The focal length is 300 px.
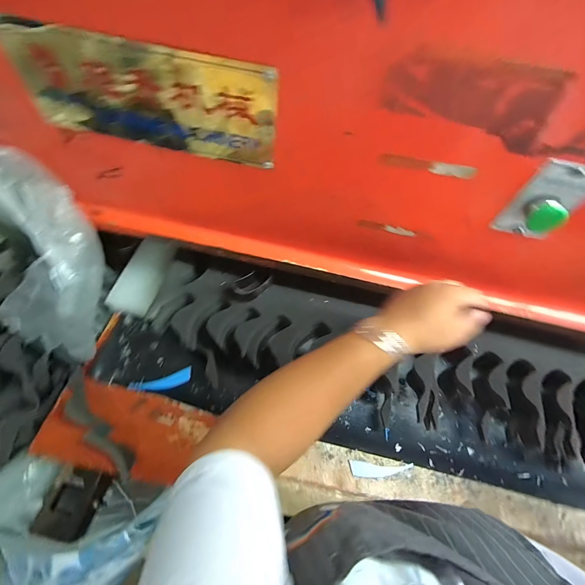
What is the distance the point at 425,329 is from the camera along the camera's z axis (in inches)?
12.33

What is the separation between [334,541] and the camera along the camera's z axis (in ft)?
0.69

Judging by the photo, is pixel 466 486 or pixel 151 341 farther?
pixel 151 341

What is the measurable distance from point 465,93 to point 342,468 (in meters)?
0.49

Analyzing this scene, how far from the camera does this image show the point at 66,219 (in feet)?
1.44

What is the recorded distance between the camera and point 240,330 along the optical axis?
0.48 meters

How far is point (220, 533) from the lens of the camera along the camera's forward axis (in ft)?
0.65

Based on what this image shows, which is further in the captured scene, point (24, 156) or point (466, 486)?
point (466, 486)

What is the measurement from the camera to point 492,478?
1.543ft

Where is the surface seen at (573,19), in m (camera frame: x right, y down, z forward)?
(0.203, -0.196, 0.214)

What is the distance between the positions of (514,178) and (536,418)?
36.7 cm

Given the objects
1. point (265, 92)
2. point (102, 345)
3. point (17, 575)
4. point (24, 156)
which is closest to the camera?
point (265, 92)

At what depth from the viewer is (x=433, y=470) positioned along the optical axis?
0.47 meters

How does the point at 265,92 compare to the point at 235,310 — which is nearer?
the point at 265,92

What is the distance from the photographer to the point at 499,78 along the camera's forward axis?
236mm

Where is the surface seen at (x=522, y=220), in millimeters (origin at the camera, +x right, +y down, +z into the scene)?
(260, -82, 337)

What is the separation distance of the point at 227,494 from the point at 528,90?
15.44 inches

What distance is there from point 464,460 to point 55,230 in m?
0.72

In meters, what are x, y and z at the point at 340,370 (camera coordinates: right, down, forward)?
(0.050, 0.081, 0.311)

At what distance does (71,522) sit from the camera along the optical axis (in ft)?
1.37

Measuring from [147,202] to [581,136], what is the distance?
0.49m

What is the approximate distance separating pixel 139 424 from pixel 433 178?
523mm

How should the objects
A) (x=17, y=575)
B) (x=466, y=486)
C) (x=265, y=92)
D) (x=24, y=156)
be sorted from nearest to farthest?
(x=265, y=92) < (x=24, y=156) < (x=466, y=486) < (x=17, y=575)
